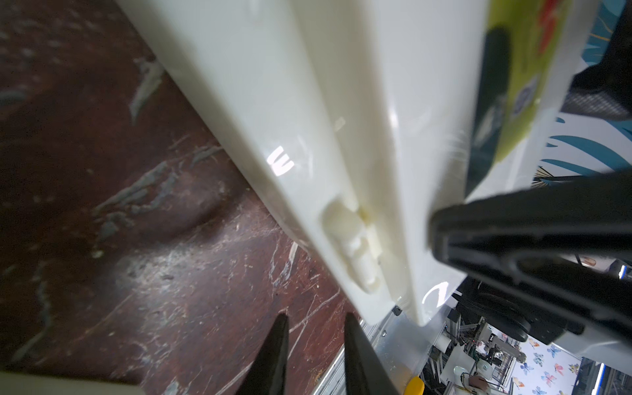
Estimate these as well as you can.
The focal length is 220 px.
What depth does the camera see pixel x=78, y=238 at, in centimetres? About 7.9 centimetres from the camera.
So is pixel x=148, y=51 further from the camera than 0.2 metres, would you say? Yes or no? no
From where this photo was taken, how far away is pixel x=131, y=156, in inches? It's about 3.2 inches away.
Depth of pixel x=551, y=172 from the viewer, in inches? It's about 18.1 inches away.
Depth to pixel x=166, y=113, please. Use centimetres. It's 8.5 centimetres away.
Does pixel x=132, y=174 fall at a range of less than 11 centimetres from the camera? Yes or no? yes
